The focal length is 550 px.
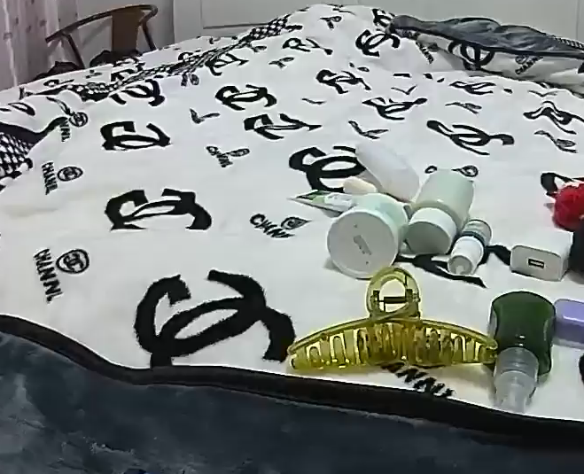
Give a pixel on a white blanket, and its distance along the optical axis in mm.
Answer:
(221,191), 529 mm

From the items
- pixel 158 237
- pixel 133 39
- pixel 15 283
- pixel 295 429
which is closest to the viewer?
pixel 295 429

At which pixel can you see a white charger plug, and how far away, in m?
[538, 261], 0.361 m

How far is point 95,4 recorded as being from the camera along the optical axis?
2393mm

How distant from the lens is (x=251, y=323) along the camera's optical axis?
0.318 metres

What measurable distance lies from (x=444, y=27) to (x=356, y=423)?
109.7cm

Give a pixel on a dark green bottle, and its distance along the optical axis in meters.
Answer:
(519, 338), 0.259 meters

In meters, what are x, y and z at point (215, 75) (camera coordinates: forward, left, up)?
(0.984, 0.147, 0.301)

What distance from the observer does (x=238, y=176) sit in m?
0.554

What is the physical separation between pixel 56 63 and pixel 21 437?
248.0 cm

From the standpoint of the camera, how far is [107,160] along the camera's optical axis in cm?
57.5

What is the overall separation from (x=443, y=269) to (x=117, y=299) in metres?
0.224

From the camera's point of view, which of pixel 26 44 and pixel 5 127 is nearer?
pixel 5 127

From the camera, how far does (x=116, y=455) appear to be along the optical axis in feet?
0.811

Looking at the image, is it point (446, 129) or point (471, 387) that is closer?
point (471, 387)

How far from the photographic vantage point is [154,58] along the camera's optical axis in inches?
59.92

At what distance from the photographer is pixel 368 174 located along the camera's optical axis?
1.767 ft

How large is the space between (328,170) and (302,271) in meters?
0.205

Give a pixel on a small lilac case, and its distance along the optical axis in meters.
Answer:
(576, 321), 0.276 meters

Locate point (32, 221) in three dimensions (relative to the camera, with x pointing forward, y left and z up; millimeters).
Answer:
(462, 239, 21)

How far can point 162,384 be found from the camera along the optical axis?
279 mm
